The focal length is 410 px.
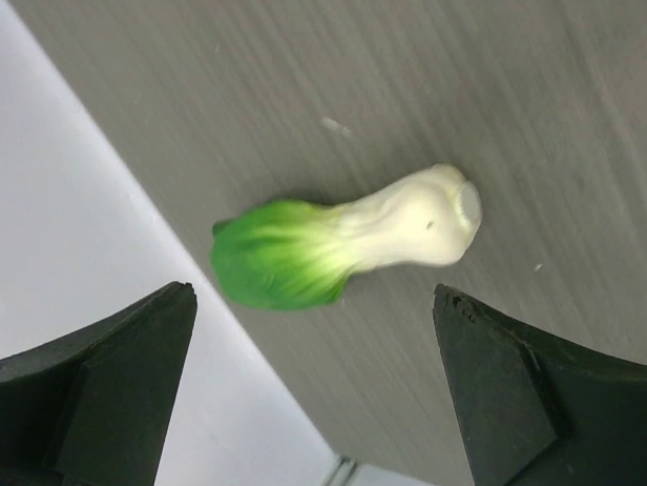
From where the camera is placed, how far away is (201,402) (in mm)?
557

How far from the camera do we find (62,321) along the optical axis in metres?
0.474

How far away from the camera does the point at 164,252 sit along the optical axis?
55.7 cm

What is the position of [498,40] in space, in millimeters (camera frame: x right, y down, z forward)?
(84, -97, 197)

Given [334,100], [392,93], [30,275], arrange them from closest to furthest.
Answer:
1. [392,93]
2. [334,100]
3. [30,275]

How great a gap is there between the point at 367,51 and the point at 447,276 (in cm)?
16.2

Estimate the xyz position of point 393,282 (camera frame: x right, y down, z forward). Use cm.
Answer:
(5.7, 3.2, 33.7)

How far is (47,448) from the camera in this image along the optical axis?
69 millimetres

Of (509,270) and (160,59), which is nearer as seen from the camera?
(509,270)

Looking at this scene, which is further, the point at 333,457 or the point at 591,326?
the point at 333,457

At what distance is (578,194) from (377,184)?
4.85 inches

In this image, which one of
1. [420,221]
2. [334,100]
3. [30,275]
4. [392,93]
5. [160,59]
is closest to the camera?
[420,221]

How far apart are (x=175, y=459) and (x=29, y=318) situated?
248 millimetres

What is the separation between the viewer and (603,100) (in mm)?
185

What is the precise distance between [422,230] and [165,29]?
27.0 centimetres

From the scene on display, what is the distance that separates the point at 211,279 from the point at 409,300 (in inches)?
11.71

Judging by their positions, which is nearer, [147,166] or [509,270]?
[509,270]

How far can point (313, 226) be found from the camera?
0.286 metres

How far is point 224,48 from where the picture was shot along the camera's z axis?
0.305 metres

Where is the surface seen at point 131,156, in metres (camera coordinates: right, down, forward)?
(-0.227, -0.103, 0.486)

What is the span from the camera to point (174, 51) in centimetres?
33.9

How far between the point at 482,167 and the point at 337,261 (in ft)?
0.350

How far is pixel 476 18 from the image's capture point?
197 mm
